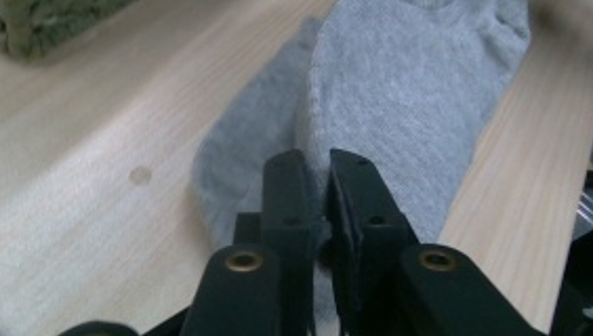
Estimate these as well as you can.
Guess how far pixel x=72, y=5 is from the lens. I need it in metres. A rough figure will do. I'd estimate 0.13 metres.
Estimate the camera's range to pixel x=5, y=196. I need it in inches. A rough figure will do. About 5 inches.
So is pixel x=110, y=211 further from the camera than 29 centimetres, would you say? no
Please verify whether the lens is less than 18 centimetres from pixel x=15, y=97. yes
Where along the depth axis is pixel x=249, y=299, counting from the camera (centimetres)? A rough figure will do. 6 centimetres, roughly.
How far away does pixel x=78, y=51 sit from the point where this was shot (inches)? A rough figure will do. About 6 inches.
